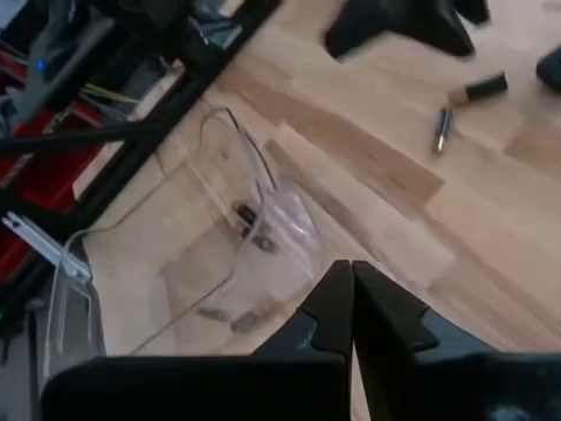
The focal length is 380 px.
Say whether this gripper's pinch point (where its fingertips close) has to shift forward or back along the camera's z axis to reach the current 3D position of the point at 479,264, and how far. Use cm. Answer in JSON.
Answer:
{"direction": "forward", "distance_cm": 15.5}

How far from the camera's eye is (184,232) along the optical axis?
505 millimetres

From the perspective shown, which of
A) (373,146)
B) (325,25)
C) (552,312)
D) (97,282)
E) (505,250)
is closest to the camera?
(552,312)

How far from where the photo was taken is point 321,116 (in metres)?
0.438

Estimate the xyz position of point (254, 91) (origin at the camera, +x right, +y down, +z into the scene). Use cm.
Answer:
(-3.6, -16.9, 54.8)

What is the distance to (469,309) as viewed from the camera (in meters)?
0.255

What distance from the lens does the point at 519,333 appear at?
23.0cm

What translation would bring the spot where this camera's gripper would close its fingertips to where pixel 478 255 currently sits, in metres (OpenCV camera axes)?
(0.124, 0.014, 0.159)

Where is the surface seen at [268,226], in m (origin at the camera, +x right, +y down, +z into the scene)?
(-0.012, 0.017, 0.414)

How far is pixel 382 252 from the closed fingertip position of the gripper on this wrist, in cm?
21.9

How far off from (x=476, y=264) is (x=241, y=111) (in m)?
0.388

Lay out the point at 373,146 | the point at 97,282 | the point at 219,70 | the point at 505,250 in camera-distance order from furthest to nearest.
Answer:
the point at 219,70 > the point at 97,282 > the point at 373,146 > the point at 505,250

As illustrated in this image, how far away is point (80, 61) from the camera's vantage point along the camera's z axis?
0.980 metres

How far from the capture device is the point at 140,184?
63.4cm

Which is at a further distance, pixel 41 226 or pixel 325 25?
pixel 41 226

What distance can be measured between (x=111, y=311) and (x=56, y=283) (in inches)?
6.13

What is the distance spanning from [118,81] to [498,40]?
268.2 cm

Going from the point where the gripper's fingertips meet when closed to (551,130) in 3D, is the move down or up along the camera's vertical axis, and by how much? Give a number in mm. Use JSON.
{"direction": "up", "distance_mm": 80}

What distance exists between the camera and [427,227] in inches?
11.83

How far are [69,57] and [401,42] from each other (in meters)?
0.923

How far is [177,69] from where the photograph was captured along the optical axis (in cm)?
70.4

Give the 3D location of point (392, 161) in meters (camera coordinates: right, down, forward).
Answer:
(0.105, -0.046, 0.349)

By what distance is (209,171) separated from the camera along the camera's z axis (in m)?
0.529

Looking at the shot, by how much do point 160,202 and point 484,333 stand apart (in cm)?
46.1

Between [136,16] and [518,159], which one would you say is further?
[136,16]

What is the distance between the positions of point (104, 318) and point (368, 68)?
18.30 inches

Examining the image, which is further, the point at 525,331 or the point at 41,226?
the point at 41,226
